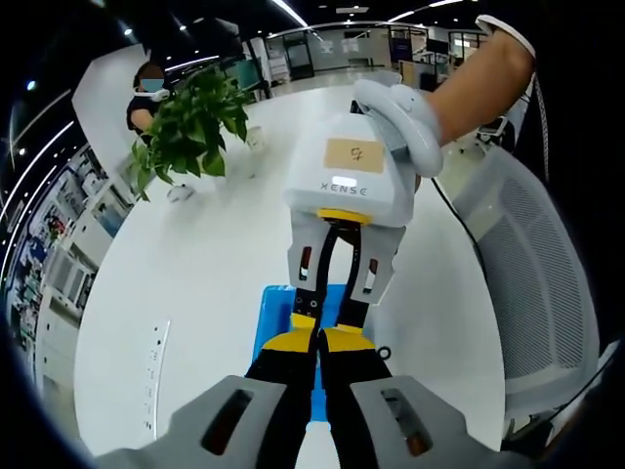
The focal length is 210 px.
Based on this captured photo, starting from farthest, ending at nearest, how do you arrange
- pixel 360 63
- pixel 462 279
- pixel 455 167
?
pixel 360 63 > pixel 455 167 > pixel 462 279

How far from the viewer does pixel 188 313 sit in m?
0.311

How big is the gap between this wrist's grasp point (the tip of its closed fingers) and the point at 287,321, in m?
0.181

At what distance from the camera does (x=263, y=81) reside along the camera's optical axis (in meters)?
1.317

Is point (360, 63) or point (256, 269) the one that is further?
point (360, 63)

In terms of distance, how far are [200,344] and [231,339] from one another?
65mm

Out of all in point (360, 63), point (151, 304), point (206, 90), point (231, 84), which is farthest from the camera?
point (360, 63)

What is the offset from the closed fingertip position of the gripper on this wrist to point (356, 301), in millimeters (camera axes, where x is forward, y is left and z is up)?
(38, -27, 7)

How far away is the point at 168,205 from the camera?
580mm

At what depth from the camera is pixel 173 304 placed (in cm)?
32.7

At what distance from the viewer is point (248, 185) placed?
531mm

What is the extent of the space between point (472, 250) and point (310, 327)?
0.313 m

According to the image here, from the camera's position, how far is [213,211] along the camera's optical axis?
490 millimetres

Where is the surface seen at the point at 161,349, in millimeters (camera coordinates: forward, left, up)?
(264, 297, -217)

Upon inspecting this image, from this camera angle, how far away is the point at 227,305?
314 millimetres

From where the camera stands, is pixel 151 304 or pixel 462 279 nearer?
pixel 462 279

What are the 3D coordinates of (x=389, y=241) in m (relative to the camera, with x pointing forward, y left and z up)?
(0.145, -0.052, -0.005)

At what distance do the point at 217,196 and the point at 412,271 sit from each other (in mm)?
518

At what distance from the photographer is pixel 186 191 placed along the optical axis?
56.1 centimetres

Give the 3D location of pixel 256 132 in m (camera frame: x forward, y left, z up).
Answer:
(0.609, 0.204, 0.344)

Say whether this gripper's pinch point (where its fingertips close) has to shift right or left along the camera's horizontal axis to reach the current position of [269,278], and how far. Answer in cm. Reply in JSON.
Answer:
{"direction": "left", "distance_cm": 8.5}

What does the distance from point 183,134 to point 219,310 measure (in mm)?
370

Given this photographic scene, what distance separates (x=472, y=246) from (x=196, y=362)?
1.682 ft

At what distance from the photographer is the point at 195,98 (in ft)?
1.209

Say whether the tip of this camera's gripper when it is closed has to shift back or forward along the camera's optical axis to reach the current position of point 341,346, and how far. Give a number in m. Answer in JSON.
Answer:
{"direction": "back", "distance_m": 0.031}

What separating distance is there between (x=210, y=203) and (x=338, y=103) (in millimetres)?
828

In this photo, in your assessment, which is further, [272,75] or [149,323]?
[272,75]
